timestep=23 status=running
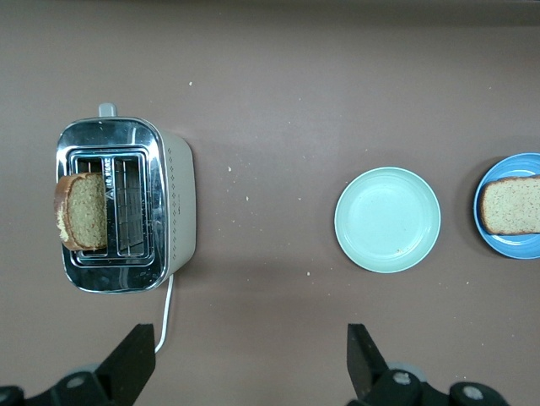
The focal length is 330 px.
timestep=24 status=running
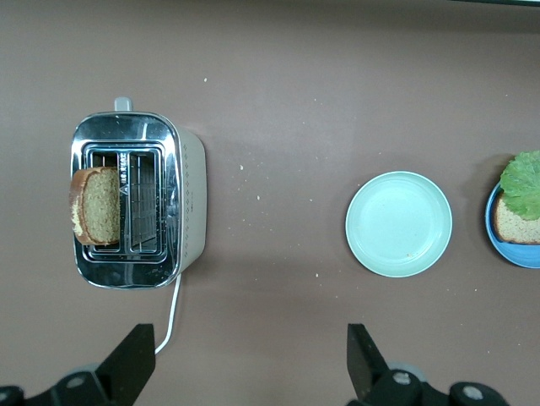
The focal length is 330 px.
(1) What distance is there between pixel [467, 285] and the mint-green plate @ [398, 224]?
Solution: 18.8cm.
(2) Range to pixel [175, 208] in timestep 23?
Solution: 49.2cm.
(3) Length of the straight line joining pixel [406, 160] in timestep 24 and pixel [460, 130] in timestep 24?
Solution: 11.6cm.
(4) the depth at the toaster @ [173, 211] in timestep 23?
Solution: 48.2cm.
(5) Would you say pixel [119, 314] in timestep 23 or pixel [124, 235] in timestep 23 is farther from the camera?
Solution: Pixel [119, 314] in timestep 23.
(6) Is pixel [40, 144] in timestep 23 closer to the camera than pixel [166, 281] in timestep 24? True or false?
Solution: False.
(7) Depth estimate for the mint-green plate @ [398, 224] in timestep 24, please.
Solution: 62.2cm.
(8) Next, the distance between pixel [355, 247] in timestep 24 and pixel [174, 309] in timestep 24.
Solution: 37.4cm.
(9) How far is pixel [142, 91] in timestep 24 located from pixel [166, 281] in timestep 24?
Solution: 37.5cm.
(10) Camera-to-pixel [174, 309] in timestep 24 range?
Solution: 64.4cm.
